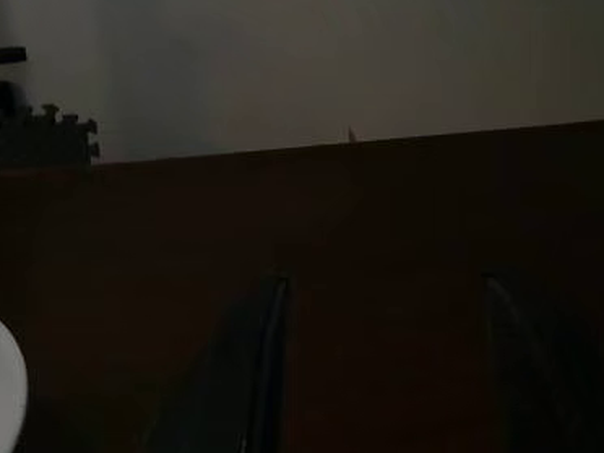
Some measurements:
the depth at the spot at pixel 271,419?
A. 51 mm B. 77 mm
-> B
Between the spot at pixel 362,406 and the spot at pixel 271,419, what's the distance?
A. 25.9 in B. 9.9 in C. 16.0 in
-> B
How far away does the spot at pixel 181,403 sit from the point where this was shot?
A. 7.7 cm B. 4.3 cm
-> A
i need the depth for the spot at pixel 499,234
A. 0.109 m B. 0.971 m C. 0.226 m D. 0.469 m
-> D
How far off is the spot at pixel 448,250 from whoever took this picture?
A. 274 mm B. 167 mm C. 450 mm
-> C
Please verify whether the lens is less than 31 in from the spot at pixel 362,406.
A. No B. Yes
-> B
